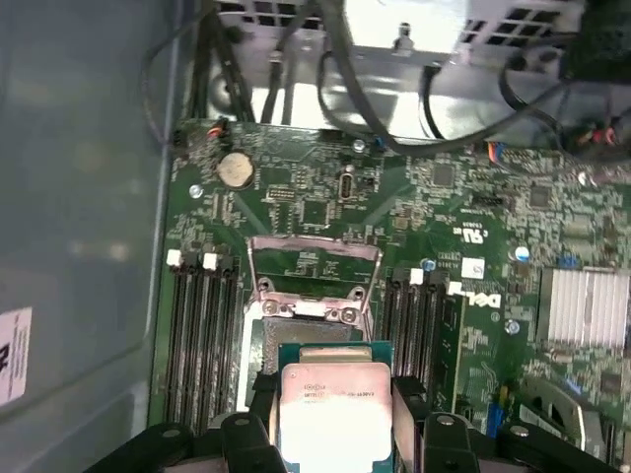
Estimate how far the point at (379, 356) lies from the point at (508, 371) in the physical scene.
Options: 74 millimetres | 125 millimetres | 44 millimetres
125 millimetres
Estimate how far the point at (154, 403) lies from the point at (366, 210) in the physical scene.
Options: 173 millimetres | 97 millimetres | 55 millimetres
173 millimetres
Estimate how far the point at (519, 142) lies from the point at (262, 213) in the physical scene.
Options: 285 millimetres | 824 millimetres | 168 millimetres | 485 millimetres
168 millimetres
What's the depth of the point at (508, 371) in this frame?
Options: 231 millimetres | 548 millimetres | 150 millimetres | 356 millimetres
231 millimetres
How far does the point at (262, 213) lie from the point of view of this shot?
Options: 380 millimetres | 616 millimetres | 235 millimetres
235 millimetres
What depth would a depth sensor at the camera report for the point at (604, 255)?
Options: 342 millimetres | 231 millimetres | 505 millimetres
231 millimetres
Depth of the point at (379, 356) from the viewer?
Options: 281 millimetres | 519 millimetres | 152 millimetres | 961 millimetres
152 millimetres
distance from camera to the point at (366, 210)?
Options: 234 millimetres | 114 millimetres
234 millimetres
